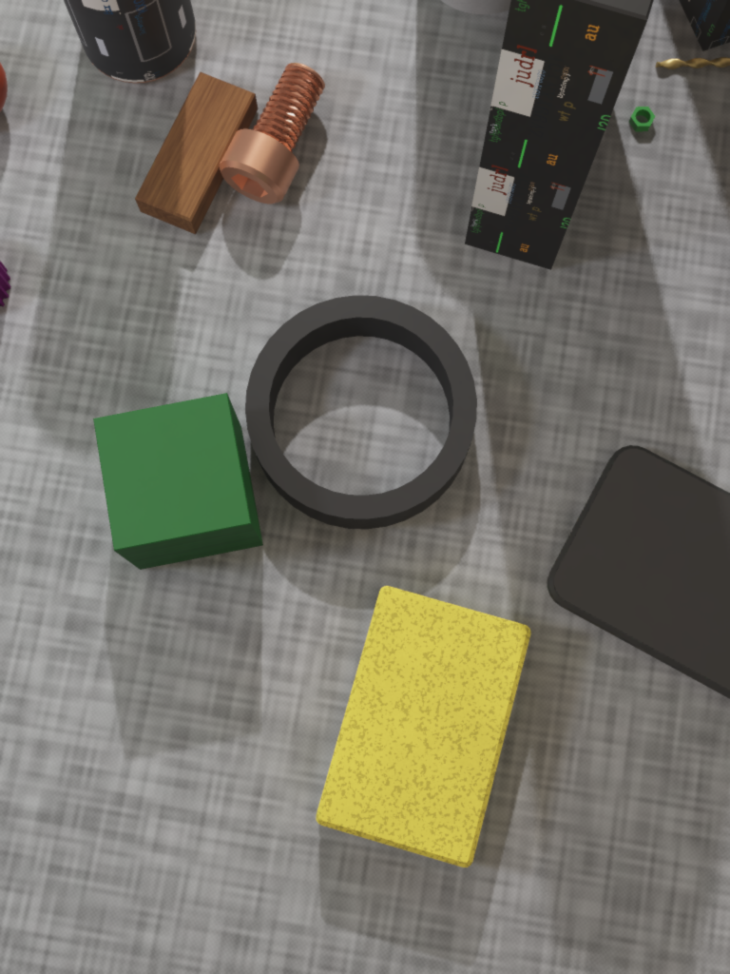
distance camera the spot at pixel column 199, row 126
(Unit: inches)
20.6 in
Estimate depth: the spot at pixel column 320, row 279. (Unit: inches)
20.6 in
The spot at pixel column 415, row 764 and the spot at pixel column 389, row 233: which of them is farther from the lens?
the spot at pixel column 389, row 233
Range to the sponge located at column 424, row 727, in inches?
18.1 in
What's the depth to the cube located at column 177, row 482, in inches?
17.8 in
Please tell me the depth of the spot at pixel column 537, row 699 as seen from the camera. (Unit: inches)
19.1 in
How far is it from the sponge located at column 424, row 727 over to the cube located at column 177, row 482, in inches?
5.3 in
